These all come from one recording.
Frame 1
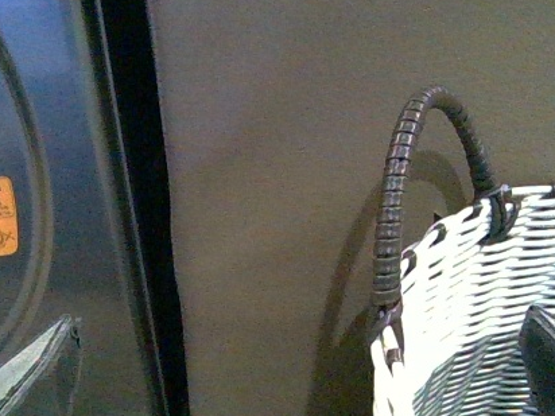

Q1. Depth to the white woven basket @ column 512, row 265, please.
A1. 36.4 cm

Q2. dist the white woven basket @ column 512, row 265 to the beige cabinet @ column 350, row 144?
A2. 13.7 cm

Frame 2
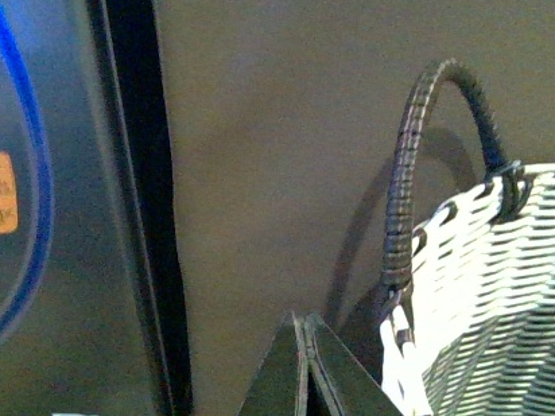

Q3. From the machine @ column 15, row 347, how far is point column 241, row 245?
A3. 19.9 cm

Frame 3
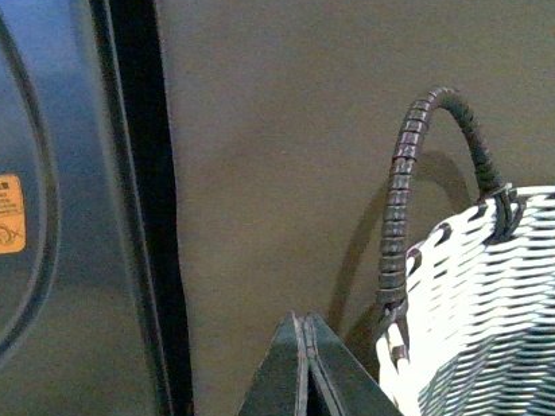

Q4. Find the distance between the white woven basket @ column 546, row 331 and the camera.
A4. 41.0 cm

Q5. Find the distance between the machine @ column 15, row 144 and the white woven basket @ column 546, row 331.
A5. 39.4 cm

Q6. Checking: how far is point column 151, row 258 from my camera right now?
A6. 38.7 cm

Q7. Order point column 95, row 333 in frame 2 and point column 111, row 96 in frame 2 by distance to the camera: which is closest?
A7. point column 111, row 96 in frame 2

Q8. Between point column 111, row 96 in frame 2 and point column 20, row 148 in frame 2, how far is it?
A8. 6.7 cm

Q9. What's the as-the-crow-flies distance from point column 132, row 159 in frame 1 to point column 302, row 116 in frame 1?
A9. 11.4 cm

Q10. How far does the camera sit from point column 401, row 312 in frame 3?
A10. 22.2 cm

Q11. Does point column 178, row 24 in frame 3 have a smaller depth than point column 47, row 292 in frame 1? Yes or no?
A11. yes

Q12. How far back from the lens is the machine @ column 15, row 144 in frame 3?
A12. 32.0 cm

